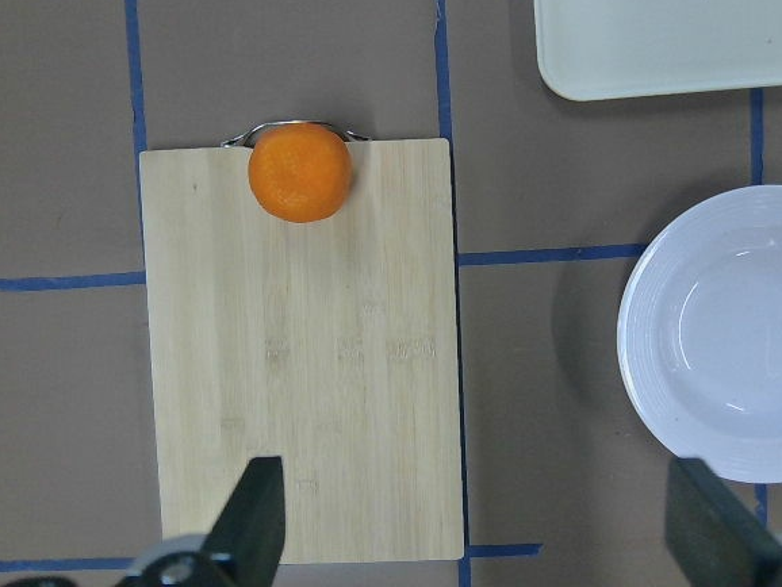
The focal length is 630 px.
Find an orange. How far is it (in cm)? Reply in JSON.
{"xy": [301, 171], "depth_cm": 43.2}
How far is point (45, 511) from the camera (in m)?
0.520
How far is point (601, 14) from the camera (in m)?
0.483
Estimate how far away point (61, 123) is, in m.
0.500
